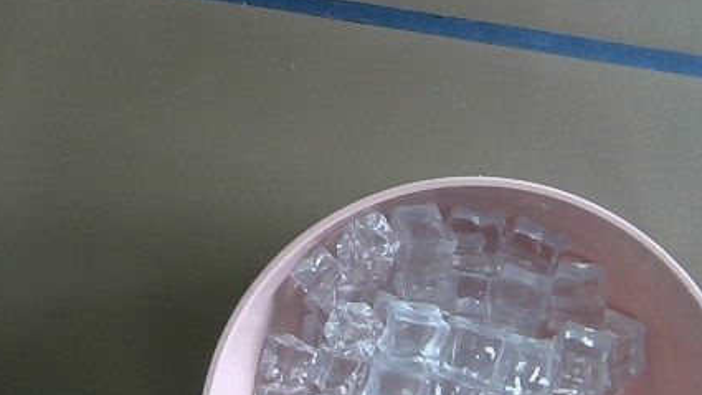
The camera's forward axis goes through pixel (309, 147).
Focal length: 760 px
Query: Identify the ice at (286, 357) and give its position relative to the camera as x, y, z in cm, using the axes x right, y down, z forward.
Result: (-1.0, 9.2, 33.5)
